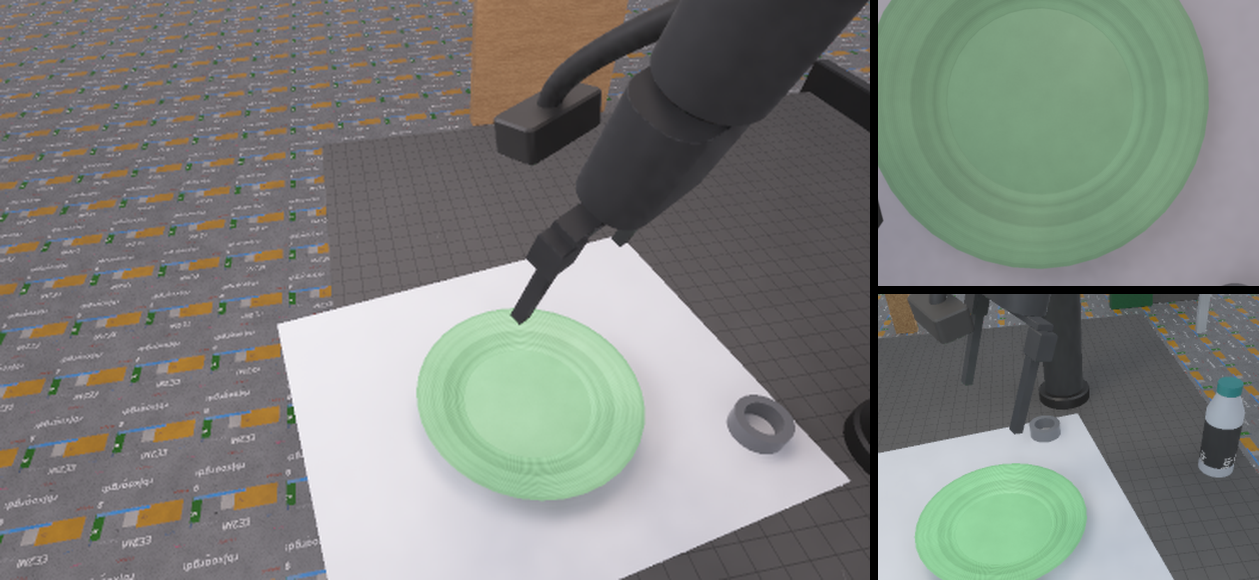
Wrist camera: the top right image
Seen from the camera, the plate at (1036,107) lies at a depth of 26 cm.
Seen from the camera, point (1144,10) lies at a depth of 24 cm.
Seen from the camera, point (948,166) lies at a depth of 26 cm.
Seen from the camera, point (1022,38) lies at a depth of 25 cm.
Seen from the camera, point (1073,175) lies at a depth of 27 cm.
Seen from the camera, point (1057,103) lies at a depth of 26 cm.
